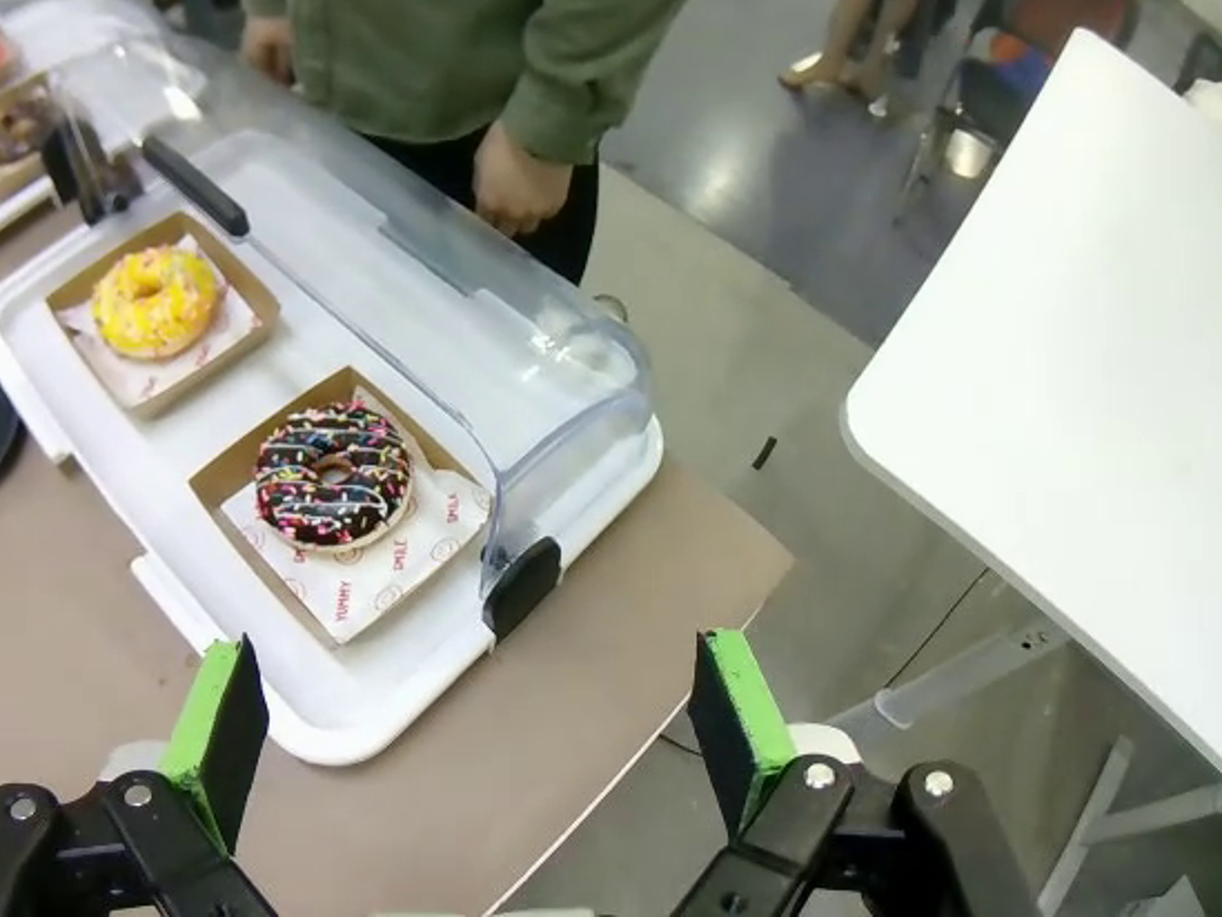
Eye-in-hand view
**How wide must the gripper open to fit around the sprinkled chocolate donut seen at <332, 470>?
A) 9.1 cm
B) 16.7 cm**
A

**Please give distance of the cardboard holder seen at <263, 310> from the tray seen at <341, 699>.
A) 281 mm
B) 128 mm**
A

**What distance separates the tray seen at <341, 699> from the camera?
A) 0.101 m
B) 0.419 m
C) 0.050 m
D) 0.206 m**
B

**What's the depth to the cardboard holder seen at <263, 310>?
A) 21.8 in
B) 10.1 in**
A

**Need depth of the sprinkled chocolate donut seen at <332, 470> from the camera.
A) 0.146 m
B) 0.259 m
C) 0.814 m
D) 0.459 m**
D

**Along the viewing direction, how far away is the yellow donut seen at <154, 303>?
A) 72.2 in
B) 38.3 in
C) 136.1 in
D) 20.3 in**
D

